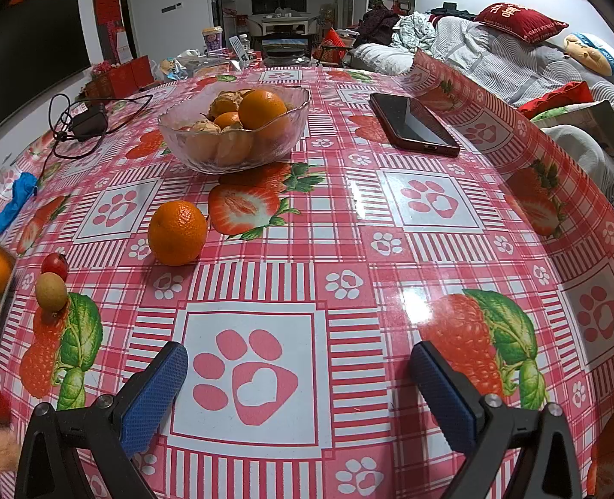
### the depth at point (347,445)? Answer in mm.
84 millimetres

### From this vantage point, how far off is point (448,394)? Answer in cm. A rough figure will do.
7 centimetres

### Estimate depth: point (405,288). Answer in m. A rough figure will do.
0.13 metres

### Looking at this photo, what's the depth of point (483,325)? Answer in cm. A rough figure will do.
12 centimetres

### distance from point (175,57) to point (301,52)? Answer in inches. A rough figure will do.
22 inches

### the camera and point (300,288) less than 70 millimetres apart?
No

